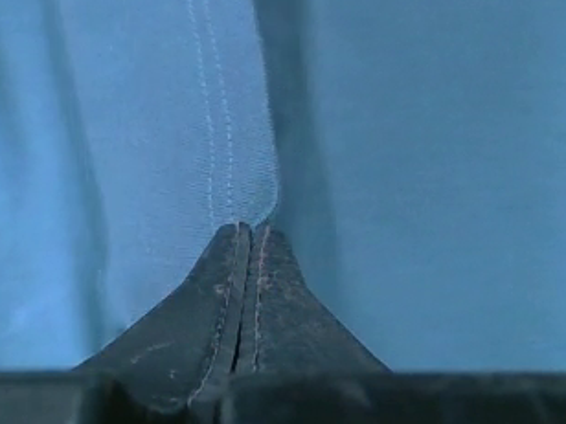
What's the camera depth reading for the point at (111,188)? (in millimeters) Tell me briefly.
229 mm, roughly.
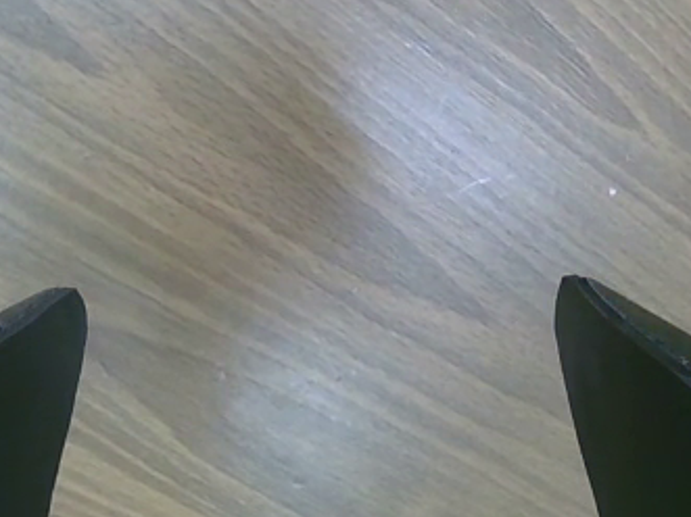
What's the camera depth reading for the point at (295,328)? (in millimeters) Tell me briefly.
242 mm, roughly.
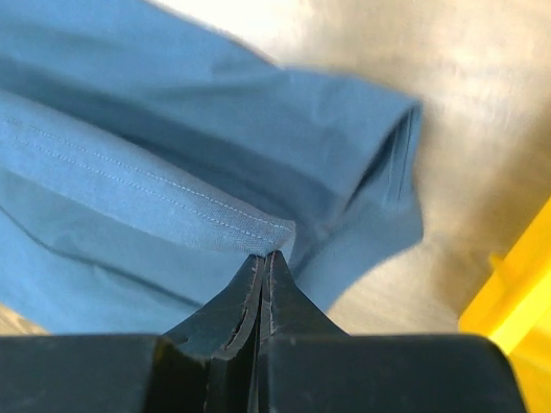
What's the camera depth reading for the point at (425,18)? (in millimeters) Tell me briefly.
185 mm, roughly.
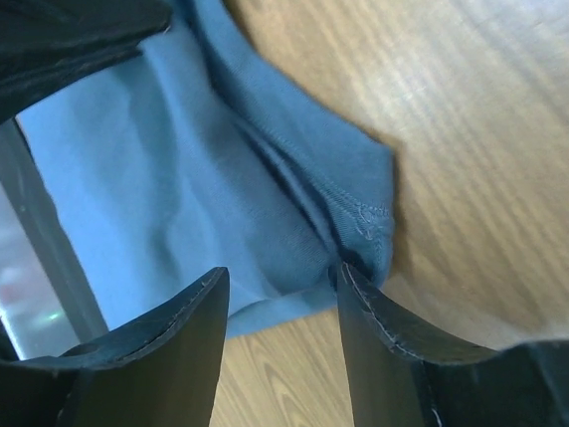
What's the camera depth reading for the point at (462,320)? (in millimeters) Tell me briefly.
142 mm, roughly.
